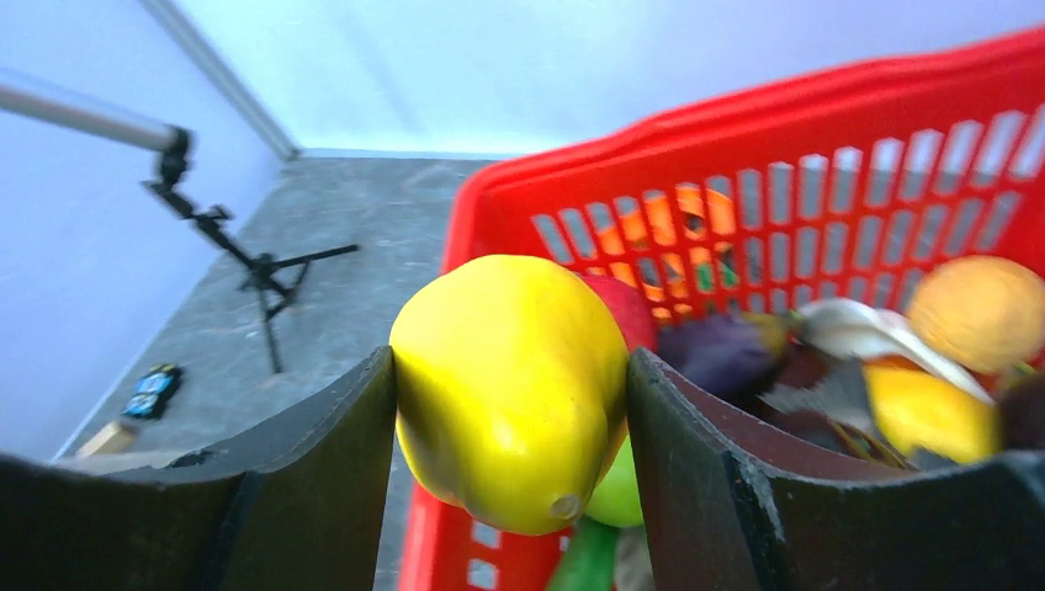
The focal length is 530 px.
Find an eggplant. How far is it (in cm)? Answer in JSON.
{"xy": [727, 350], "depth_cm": 32.0}
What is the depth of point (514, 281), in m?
0.13
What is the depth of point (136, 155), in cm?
76.0
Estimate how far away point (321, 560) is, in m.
0.09
